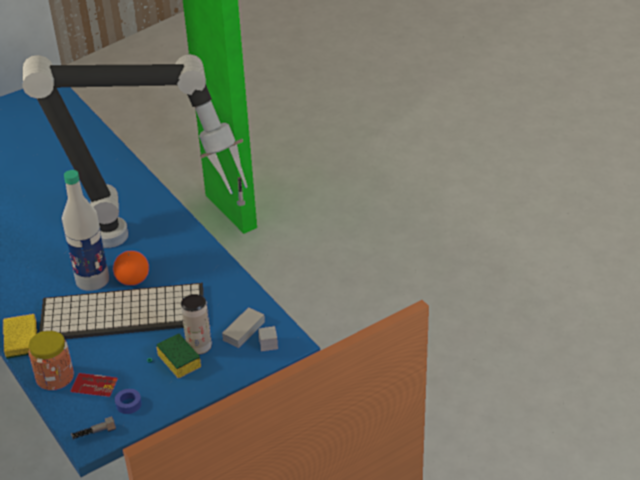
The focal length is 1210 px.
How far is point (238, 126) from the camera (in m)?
3.967
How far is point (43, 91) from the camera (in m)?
2.552
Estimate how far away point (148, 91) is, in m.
4.980
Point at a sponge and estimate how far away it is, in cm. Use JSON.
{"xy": [18, 335], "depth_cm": 259.3}
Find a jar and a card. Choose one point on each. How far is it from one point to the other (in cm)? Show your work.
Jar: at (50, 360), depth ≈ 244.3 cm
Card: at (94, 384), depth ≈ 250.9 cm
Offset across the image ≈ 9.5 cm
Depth offset = 250.9 - 244.3 = 6.6 cm
Total distance = √(offset across the image² + depth offset²) = √(9.5² + 6.6²) = 11.6 cm
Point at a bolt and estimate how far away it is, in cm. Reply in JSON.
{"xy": [96, 428], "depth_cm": 239.3}
